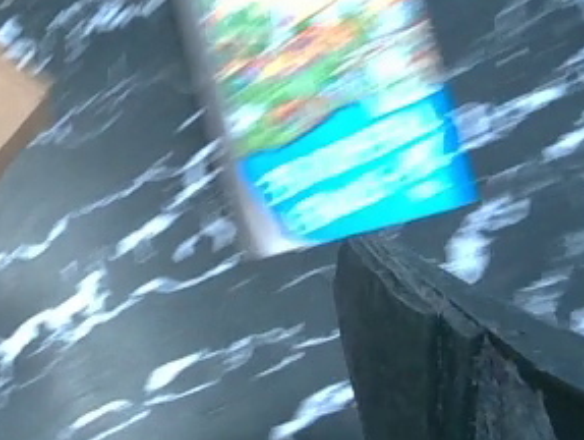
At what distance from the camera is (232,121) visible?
41.1 cm

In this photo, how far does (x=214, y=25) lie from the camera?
16.25 inches

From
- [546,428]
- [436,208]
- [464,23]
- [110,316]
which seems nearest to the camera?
[546,428]

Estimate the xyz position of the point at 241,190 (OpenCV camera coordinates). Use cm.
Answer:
(-2.7, -1.5, 41.4)

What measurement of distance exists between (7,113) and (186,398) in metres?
0.17

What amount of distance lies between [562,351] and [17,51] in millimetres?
364

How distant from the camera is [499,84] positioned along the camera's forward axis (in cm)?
51.6

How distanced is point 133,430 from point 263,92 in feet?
0.61

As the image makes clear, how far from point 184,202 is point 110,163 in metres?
0.04

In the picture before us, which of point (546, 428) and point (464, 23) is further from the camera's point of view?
point (464, 23)

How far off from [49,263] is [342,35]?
0.20 m

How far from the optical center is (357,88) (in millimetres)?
447

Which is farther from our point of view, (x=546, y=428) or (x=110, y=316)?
(x=110, y=316)

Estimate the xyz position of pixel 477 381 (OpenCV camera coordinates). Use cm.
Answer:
(2.0, 1.8, 9.6)

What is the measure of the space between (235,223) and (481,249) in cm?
15.5

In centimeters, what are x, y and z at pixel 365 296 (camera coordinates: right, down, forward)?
(1.1, 1.2, 13.3)

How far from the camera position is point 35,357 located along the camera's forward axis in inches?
15.28

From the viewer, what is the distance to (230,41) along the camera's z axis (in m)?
0.42

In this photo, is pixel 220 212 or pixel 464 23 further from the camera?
pixel 464 23

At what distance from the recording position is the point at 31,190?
394mm

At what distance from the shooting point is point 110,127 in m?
0.41

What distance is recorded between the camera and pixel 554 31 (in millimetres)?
537

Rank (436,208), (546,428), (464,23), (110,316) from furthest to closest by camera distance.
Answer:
(464,23)
(436,208)
(110,316)
(546,428)
